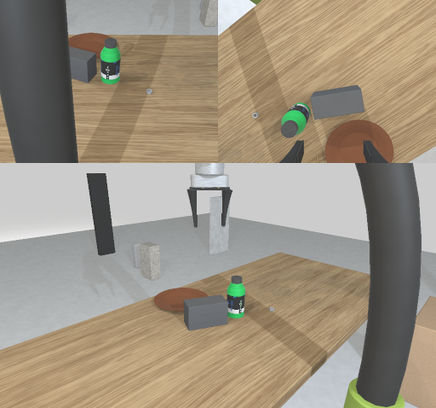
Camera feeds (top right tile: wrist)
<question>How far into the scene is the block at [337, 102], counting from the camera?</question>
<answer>It's roughly 36.0 cm from the lens.</answer>
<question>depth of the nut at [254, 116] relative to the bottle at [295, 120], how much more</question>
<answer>Estimated 9.9 cm.</answer>
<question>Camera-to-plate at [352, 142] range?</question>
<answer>Roughly 43.4 cm from the viewpoint.</answer>
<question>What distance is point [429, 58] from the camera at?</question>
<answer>Looks like 40.5 cm.</answer>
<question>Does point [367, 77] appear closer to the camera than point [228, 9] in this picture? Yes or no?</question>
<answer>Yes</answer>
